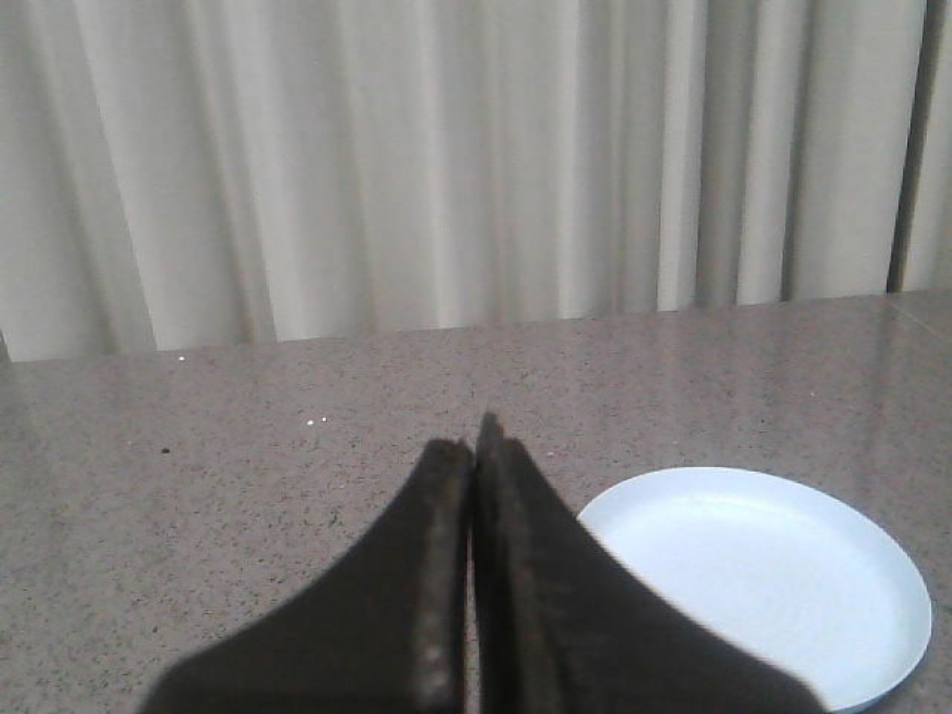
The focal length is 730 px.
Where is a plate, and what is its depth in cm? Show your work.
Pixel: (765, 558)
Endpoints: (642, 475), (917, 661)
Size in the image = sqrt((917 - 642)^2 + (661 - 475)^2) = 332 px
True size ≈ 17.7 cm
Distance = focal length * true size / size in the image = 730 * 17.7 / 332 = 38.9 cm
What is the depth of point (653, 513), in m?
0.467
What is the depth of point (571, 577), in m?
0.077
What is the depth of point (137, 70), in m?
0.679
